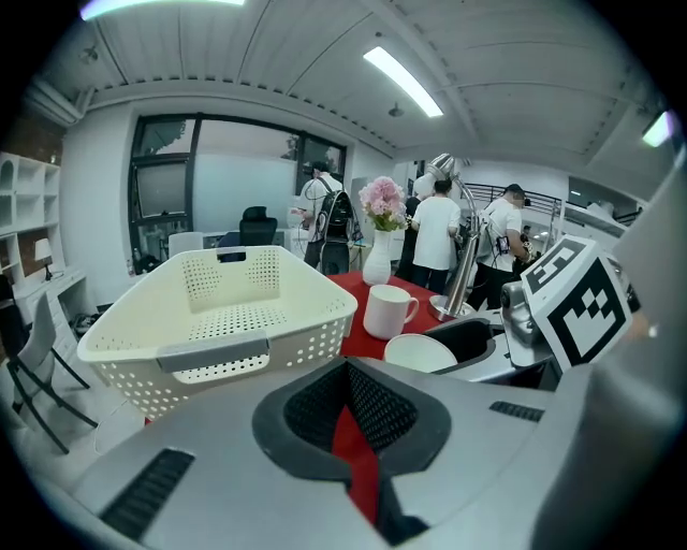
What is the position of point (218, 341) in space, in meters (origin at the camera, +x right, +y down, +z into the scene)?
(-0.078, 0.039, 0.083)

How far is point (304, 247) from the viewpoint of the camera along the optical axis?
2288 millimetres

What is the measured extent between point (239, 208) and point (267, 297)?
2.45 meters

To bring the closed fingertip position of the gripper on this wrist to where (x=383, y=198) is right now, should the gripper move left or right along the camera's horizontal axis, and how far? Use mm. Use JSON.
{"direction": "right", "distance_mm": 105}

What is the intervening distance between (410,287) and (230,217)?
2.63 meters

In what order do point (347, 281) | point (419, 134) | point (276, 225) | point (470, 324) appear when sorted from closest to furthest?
point (470, 324), point (347, 281), point (276, 225), point (419, 134)

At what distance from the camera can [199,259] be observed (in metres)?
0.31

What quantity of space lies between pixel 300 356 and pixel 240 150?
117.76 inches

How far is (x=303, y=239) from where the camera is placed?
2.25 meters

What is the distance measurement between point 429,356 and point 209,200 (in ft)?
9.40

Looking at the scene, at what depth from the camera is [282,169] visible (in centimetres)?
229.7

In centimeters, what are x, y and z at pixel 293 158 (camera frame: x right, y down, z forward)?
(-84.6, -203.1, 233.0)

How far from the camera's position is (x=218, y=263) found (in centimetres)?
33.7

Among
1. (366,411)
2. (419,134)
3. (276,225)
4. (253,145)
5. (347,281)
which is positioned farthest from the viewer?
(419,134)

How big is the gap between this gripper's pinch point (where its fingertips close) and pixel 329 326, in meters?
0.04

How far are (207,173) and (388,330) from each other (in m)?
2.89

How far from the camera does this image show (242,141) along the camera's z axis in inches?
69.58

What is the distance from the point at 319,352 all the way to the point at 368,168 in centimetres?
358.7

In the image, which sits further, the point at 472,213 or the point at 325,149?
the point at 325,149

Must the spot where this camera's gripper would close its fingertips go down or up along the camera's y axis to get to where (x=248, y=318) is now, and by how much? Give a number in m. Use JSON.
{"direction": "down", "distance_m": 0.037}

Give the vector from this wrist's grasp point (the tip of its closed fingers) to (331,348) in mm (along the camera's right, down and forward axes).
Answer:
(-20, 15, 40)

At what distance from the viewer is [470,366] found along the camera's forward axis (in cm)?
9.4

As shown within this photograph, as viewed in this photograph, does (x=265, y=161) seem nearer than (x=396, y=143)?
Yes

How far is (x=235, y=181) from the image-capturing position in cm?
194.3

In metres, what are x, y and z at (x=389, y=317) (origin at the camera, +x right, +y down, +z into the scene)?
(0.084, 0.073, 0.291)

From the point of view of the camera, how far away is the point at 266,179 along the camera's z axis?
2214mm

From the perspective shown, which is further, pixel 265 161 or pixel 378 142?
pixel 378 142
